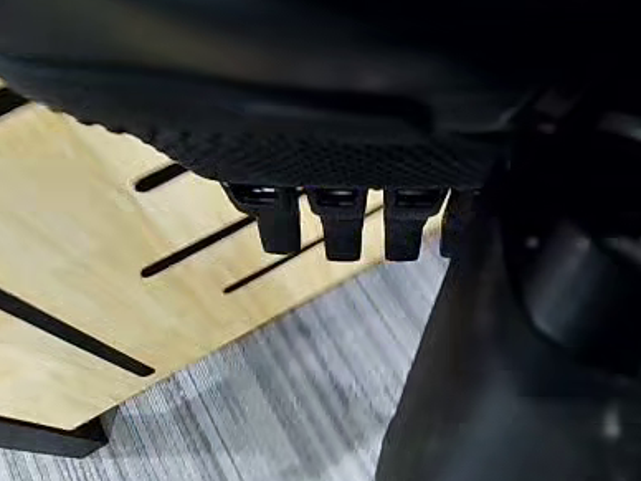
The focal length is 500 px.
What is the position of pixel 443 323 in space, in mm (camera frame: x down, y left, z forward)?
(10, -16, 61)

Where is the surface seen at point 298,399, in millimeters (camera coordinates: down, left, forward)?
(218, 31, 673)

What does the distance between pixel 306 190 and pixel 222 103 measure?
0.265 ft

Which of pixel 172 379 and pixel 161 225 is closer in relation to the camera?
pixel 161 225

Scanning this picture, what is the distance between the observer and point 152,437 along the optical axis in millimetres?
698

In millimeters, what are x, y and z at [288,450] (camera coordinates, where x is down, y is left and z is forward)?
(280, 44, 646)

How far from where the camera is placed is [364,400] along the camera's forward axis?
2.136 ft

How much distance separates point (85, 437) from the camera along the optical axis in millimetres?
677

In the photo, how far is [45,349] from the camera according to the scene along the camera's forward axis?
0.508 meters

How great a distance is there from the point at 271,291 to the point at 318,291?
88 millimetres

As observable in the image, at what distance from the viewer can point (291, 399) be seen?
2.214ft

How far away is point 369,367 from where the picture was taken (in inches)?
26.32

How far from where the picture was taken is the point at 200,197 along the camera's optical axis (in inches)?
17.44

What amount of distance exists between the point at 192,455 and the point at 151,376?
0.401 feet

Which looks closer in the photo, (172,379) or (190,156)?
(190,156)

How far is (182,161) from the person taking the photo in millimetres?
89

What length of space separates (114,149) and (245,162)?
312 mm

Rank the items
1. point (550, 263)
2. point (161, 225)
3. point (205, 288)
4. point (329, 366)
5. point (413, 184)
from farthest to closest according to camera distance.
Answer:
point (329, 366) → point (205, 288) → point (161, 225) → point (413, 184) → point (550, 263)

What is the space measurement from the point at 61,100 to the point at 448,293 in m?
0.054

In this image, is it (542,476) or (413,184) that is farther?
(413,184)

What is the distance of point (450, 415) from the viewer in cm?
5.8

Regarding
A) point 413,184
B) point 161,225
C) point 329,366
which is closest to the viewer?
point 413,184

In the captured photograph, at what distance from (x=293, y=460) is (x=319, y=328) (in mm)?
183
